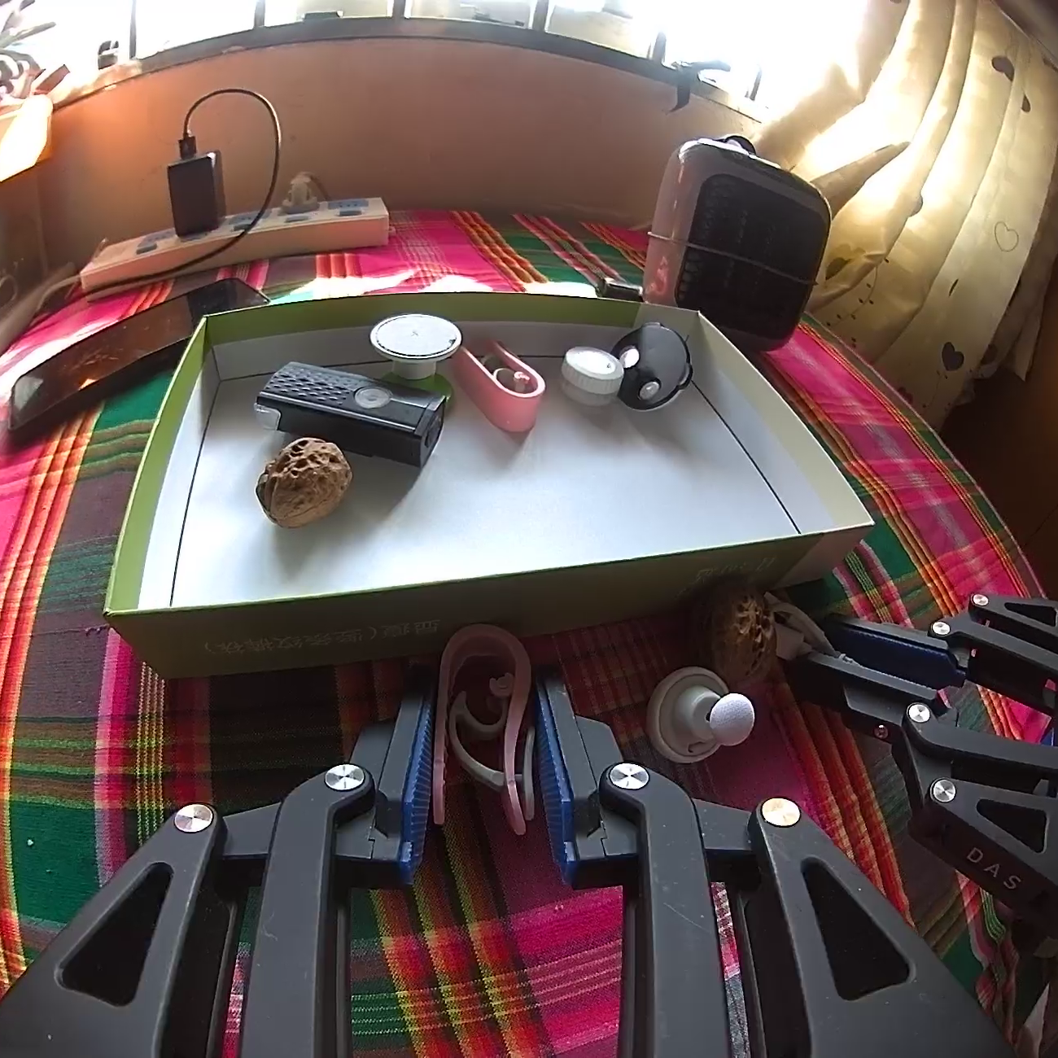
Horizontally speaking, does the dark phone need to move left or right to be in the middle of the image?
right
Relative to the dark phone, is the pink clip on the left or the right in the image?
right
Relative to the dark phone, is the white cap located at 590,371 on the left or the right in the image?
right
In the frame, is the pink clip to the right or to the left of the white knob?
left
